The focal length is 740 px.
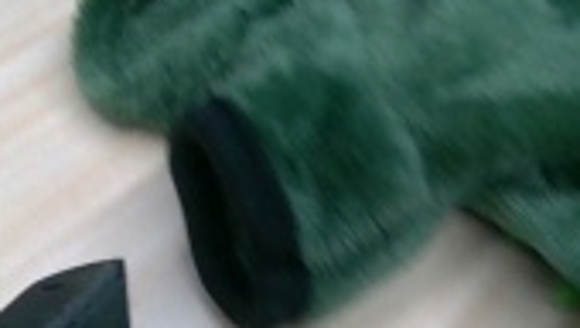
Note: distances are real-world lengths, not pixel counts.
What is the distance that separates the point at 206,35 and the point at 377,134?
0.062 metres

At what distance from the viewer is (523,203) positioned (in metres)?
0.170

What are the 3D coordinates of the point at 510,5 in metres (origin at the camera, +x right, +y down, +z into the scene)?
(0.051, -0.036, 0.172)

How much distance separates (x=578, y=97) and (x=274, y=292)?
77mm

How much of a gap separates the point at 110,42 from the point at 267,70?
6.1cm

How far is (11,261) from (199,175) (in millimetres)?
54

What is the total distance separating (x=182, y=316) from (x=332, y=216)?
1.75 inches

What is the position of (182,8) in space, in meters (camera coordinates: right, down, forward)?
(-0.028, -0.040, 0.205)

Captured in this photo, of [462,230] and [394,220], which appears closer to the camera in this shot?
[394,220]

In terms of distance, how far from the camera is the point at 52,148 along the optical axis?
7.82 inches

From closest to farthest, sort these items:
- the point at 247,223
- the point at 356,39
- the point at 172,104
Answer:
the point at 247,223 → the point at 356,39 → the point at 172,104

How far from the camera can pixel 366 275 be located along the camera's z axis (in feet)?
0.530

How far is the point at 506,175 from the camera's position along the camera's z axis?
0.168m

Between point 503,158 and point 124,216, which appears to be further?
point 124,216

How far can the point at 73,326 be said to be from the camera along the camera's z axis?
0.079 m

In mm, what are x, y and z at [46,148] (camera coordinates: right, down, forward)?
(-62, -3, 199)

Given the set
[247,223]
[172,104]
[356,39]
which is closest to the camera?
[247,223]

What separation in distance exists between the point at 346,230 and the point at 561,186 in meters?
0.054

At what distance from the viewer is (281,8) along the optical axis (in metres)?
0.191

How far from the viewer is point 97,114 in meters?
0.206

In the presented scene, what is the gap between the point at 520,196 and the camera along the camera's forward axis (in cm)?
17.0

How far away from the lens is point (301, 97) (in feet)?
0.518
